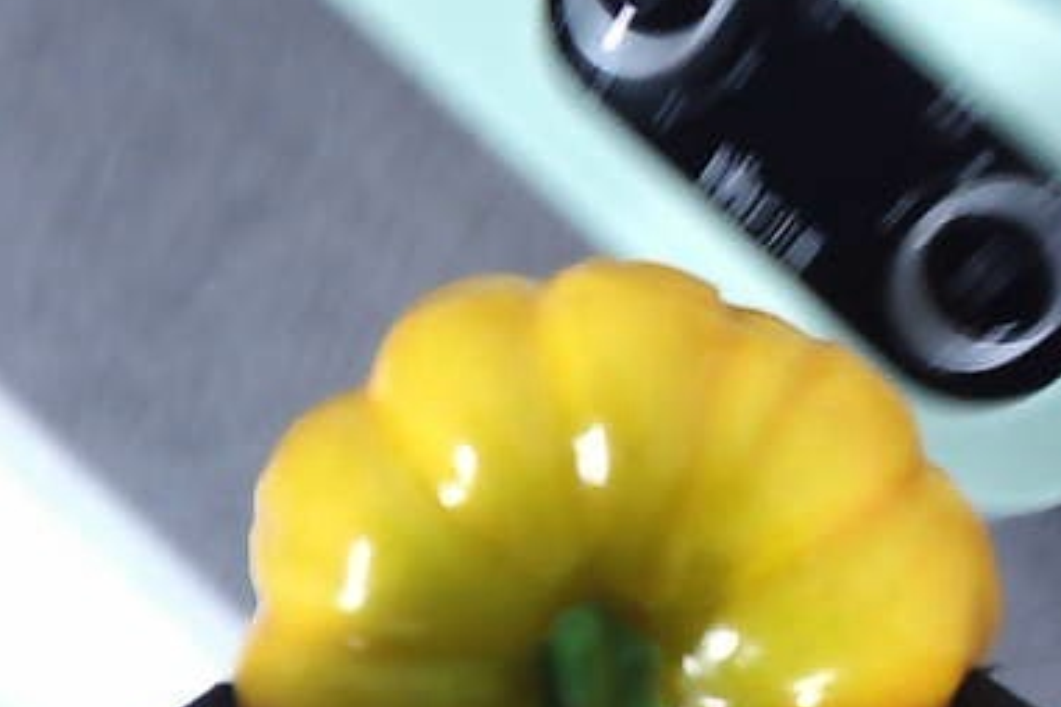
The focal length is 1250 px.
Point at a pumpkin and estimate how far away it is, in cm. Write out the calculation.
Location: (616, 638)
Opposite edges: (257, 620), (953, 689)
Size in the image = sqrt((953 - 257)^2 + (689 - 620)^2) = 699 px
True size ≈ 6.3 cm
Depth = focal length * true size / size in the image = 1250 * 6.3 / 699 = 11.3 cm
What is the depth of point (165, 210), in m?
0.342
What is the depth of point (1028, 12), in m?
0.250
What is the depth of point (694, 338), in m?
0.114
